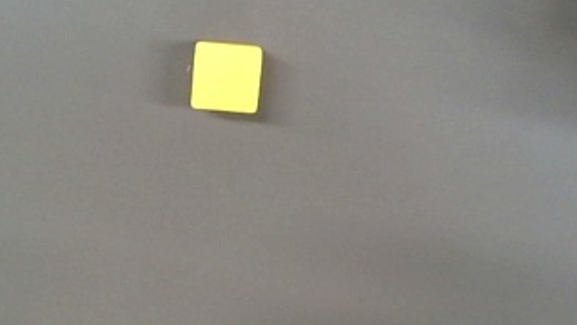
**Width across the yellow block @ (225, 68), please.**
50 mm

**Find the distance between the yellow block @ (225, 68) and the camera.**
522 mm

